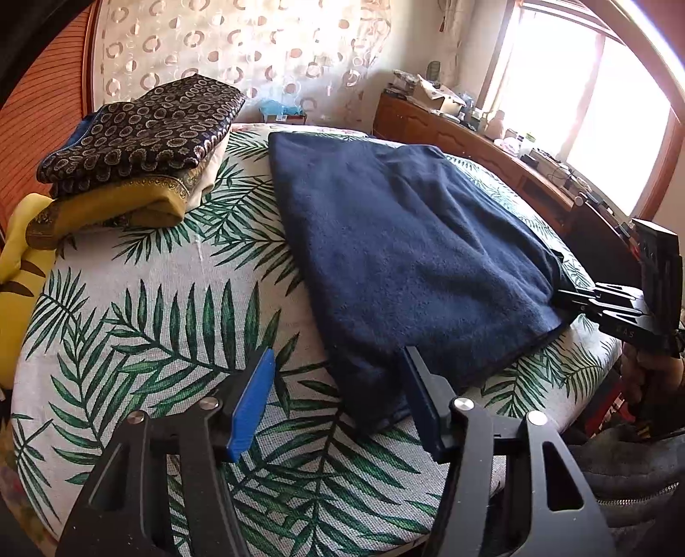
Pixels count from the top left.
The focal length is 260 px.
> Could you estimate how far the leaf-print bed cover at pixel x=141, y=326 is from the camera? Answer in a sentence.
Looking through the camera, the leaf-print bed cover at pixel x=141, y=326 is about 0.105 metres away.
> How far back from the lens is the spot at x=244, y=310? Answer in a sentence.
The range from the camera to the spot at x=244, y=310 is 0.127 metres.
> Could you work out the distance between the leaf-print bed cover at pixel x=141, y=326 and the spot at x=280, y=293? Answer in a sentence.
The direct distance between the leaf-print bed cover at pixel x=141, y=326 and the spot at x=280, y=293 works out to 0.077 metres.
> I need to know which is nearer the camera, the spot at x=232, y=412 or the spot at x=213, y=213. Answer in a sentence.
Between the spot at x=213, y=213 and the spot at x=232, y=412, the nearer to the camera turns out to be the spot at x=232, y=412.
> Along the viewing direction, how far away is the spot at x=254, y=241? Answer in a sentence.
Seen from the camera, the spot at x=254, y=241 lies at a depth of 0.163 metres.
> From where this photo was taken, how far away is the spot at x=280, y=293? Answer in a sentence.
In camera coordinates, the spot at x=280, y=293 has a depth of 0.139 metres.
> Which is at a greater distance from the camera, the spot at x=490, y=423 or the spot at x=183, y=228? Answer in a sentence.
Comparing the spot at x=490, y=423 with the spot at x=183, y=228, the object at greater depth is the spot at x=183, y=228.
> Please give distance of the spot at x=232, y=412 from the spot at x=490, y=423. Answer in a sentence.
The Euclidean distance from the spot at x=232, y=412 to the spot at x=490, y=423 measures 0.078 metres.
